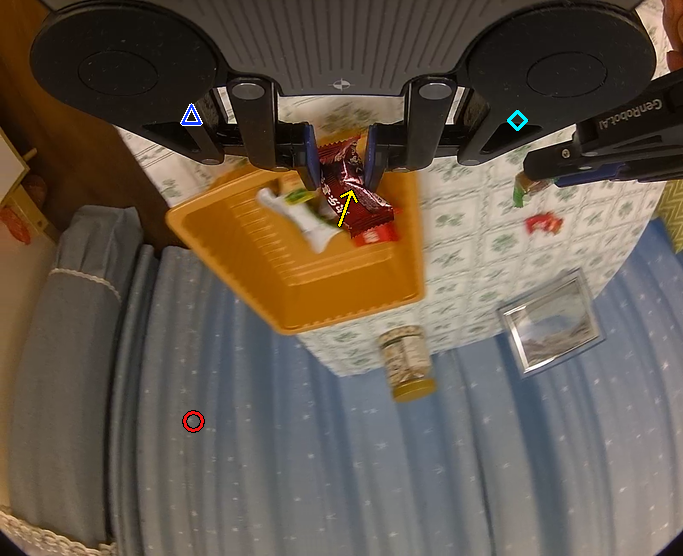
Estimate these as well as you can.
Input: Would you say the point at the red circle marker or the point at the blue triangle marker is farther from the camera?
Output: The point at the red circle marker.
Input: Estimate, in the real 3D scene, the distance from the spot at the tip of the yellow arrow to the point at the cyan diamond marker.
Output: Roughly 3.5 inches.
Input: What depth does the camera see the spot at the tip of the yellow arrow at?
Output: Roughly 5.6 inches.
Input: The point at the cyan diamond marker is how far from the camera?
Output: Roughly 2.4 inches.
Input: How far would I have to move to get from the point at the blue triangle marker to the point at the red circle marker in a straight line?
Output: Roughly 47.2 inches.
